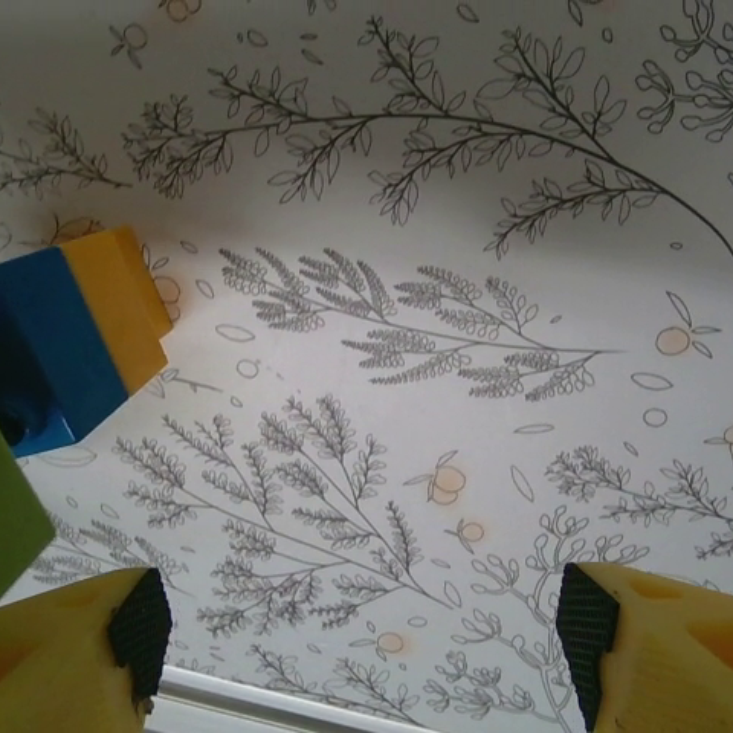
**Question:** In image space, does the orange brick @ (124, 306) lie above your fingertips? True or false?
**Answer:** true

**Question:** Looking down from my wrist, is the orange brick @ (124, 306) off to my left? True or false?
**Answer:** true

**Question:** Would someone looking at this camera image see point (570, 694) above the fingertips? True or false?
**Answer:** false

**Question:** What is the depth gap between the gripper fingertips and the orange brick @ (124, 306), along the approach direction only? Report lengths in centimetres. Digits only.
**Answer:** 6.9

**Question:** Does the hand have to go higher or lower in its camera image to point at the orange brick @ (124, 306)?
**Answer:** up

